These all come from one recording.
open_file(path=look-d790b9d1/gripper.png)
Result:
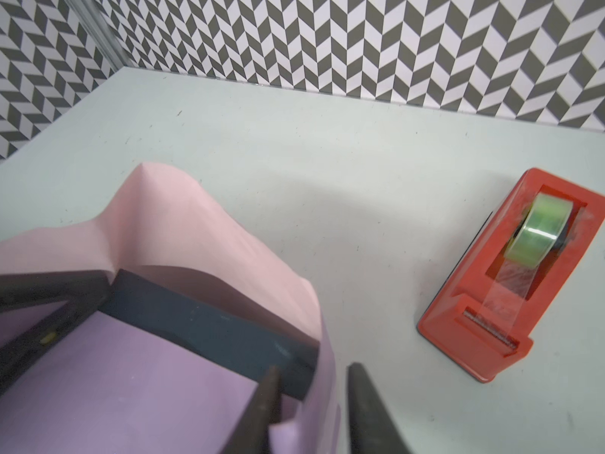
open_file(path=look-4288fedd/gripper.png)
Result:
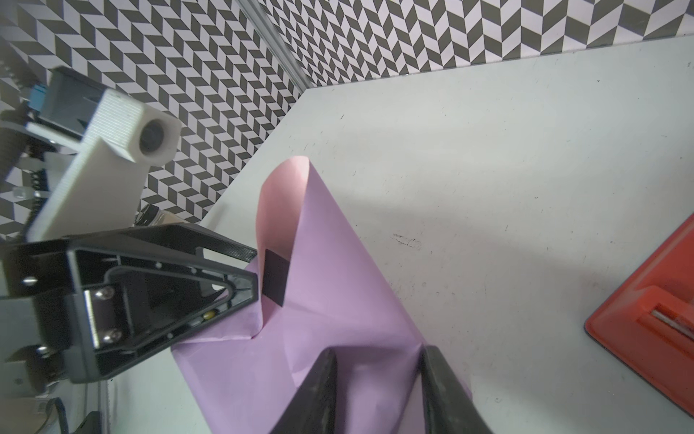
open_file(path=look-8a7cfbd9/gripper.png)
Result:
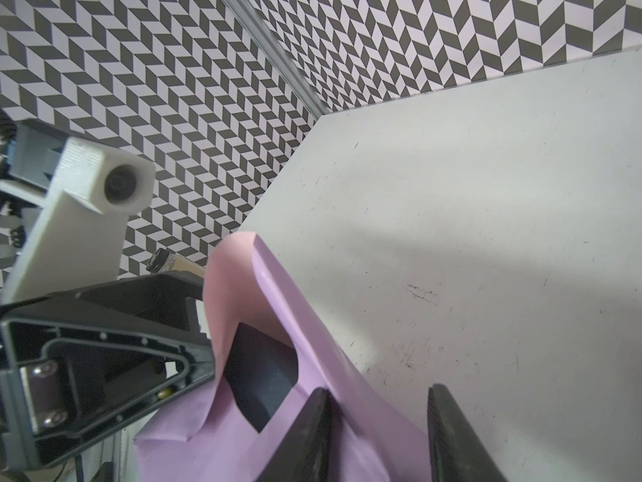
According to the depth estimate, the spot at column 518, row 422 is 14 cm from the camera.
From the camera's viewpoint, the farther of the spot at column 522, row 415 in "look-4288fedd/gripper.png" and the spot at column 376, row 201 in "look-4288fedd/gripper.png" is the spot at column 376, row 201 in "look-4288fedd/gripper.png".
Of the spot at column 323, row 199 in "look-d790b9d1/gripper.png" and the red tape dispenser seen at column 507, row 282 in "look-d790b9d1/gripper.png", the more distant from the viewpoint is the spot at column 323, row 199 in "look-d790b9d1/gripper.png".
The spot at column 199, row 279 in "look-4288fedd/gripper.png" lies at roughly 13 cm from the camera.
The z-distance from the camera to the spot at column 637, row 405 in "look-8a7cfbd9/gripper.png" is 11 cm.
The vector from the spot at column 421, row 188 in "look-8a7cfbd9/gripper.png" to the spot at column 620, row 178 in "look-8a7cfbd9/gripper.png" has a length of 18 cm.
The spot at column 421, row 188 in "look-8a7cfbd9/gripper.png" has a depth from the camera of 32 cm.
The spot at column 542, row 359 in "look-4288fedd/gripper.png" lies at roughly 17 cm from the camera.
